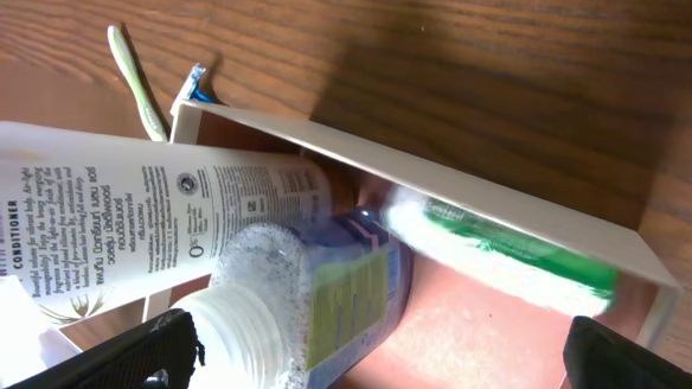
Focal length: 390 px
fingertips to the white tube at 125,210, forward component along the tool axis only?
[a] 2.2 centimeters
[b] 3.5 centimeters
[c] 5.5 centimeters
b
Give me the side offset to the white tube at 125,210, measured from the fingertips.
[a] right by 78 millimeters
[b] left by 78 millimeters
b
